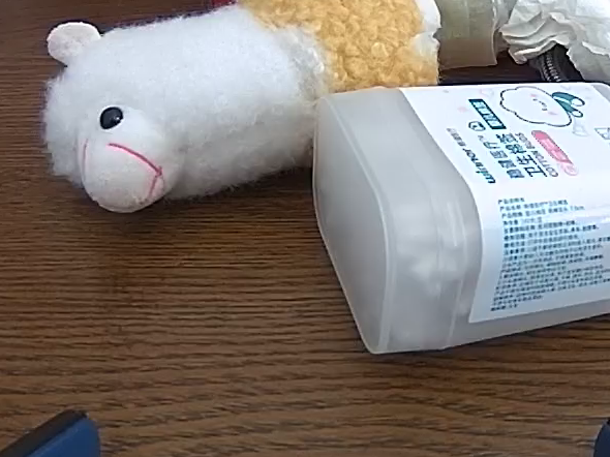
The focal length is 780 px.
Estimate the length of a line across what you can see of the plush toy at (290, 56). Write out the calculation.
Physical size ≈ 11.8 cm
Endpoints: (45, 142), (437, 6)
Size in pixels = sqrt((437 - 45)^2 + (142 - 6)^2) = 415 px
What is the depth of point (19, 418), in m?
0.160
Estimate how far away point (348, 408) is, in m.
0.165
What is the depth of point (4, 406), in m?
0.162
